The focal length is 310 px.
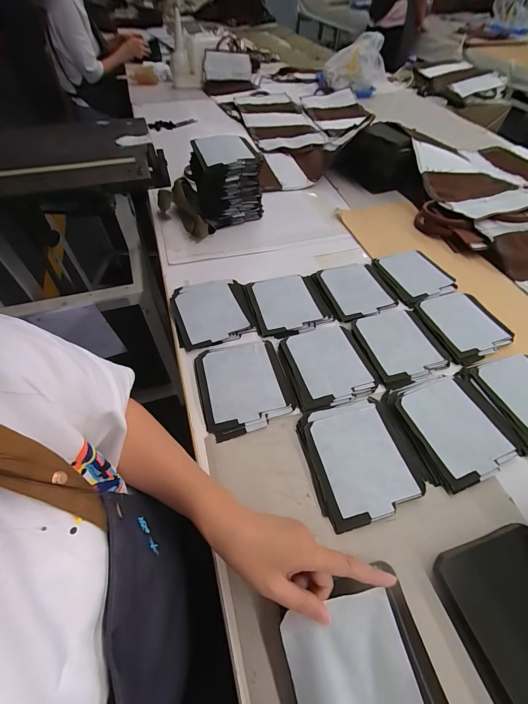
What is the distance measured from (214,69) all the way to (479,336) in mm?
1370

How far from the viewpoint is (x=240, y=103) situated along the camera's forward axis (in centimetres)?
122.2

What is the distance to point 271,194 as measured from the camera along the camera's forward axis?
0.845m

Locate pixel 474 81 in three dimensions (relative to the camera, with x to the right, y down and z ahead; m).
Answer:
(0.907, -1.168, 1.317)

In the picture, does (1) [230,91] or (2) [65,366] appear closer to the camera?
(2) [65,366]

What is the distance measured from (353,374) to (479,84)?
5.467 ft

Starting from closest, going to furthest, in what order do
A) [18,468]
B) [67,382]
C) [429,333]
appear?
[18,468], [67,382], [429,333]

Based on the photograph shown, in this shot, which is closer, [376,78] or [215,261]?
[215,261]

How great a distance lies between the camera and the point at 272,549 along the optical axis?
28.3 centimetres

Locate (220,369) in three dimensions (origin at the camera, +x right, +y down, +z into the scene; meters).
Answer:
(-0.069, 0.027, 0.489)

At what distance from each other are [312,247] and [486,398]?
1.501ft

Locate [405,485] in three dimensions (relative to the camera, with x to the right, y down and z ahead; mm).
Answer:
(181, 171, 392)

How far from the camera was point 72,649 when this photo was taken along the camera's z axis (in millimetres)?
192

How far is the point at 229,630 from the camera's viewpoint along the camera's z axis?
1.018ft

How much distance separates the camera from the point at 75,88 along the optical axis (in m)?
1.352

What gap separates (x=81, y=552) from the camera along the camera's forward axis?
0.696ft

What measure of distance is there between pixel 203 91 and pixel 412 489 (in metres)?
1.454

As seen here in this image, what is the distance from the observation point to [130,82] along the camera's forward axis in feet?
4.170

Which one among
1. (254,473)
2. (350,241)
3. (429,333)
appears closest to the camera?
(254,473)

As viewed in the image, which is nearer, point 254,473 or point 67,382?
point 67,382

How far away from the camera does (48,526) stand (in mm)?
197

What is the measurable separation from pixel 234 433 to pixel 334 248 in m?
0.490

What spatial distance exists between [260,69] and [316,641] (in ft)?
6.314
